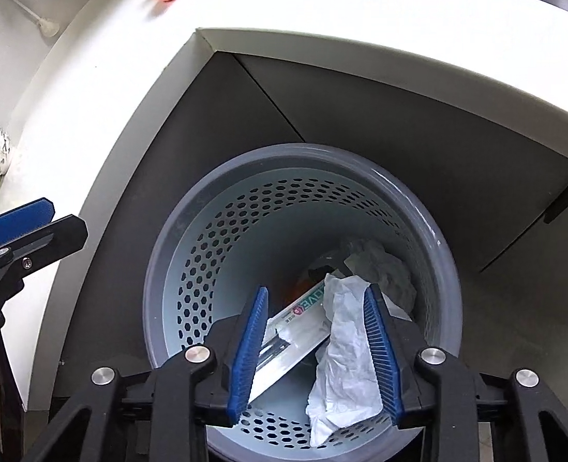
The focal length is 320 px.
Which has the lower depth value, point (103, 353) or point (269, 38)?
Point (269, 38)
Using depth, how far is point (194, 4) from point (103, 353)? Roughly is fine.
About 436 millimetres
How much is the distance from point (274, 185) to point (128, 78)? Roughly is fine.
About 200 millimetres
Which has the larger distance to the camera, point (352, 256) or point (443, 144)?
Point (352, 256)
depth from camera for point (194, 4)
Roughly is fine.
About 278 millimetres
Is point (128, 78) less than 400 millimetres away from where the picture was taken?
Yes
